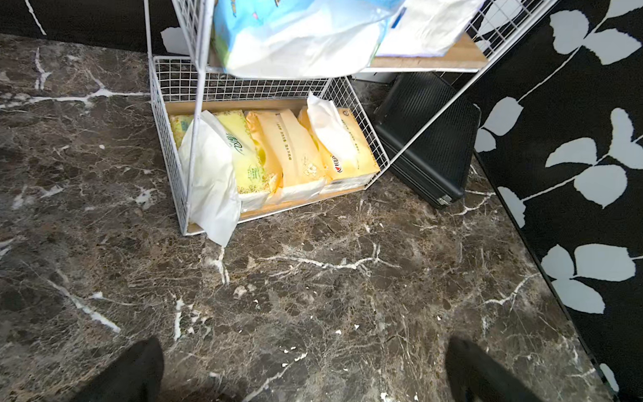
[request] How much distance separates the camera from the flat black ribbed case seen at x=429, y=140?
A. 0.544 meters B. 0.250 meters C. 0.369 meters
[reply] A
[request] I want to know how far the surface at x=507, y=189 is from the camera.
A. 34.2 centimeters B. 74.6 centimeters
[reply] B
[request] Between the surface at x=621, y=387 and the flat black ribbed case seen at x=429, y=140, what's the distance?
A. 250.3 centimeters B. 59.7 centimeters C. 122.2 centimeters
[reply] B
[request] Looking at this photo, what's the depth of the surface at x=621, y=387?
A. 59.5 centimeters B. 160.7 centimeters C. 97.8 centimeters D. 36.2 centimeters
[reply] A
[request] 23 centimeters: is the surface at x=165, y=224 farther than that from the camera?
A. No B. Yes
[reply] B
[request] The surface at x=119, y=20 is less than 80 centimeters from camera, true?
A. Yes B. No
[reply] A
